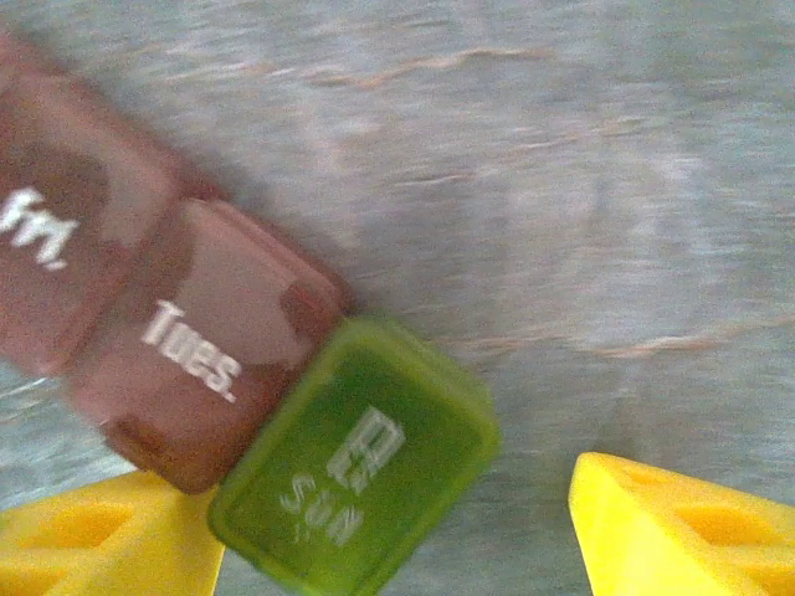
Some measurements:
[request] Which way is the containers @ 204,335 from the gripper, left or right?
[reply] left
